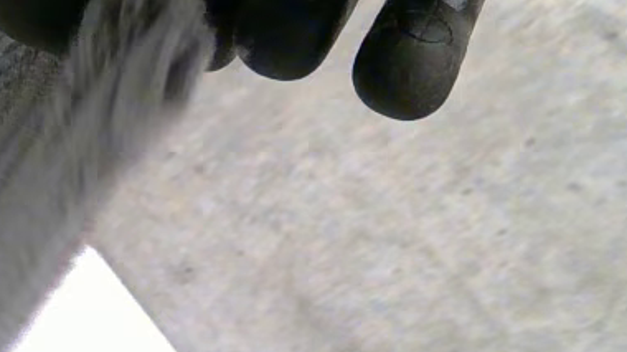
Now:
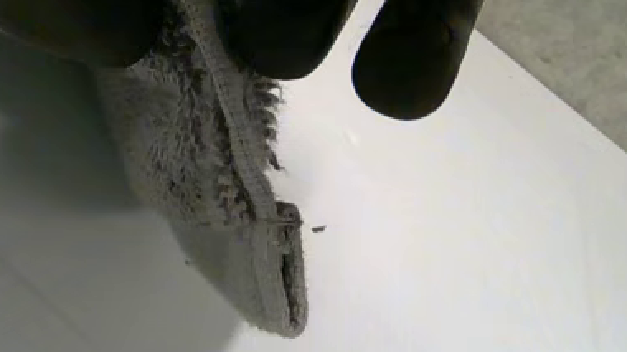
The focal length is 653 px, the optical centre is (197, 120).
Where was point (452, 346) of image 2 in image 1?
out of view
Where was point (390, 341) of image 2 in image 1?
out of view
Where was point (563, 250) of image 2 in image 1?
out of view
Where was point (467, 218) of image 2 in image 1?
out of view
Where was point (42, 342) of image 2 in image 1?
out of view
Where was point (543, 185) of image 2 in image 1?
out of view
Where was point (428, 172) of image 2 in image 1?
out of view
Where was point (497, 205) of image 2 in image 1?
out of view
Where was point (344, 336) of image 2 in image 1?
out of view
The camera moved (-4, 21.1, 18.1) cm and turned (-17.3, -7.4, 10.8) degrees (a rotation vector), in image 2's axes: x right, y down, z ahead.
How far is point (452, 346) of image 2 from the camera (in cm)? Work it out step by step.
Match in image 1: out of view, so can't triangulate
Estimated depth ~ 22.9 cm
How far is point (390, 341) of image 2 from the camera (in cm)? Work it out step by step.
Match in image 1: out of view, so can't triangulate
Estimated depth ~ 21.2 cm
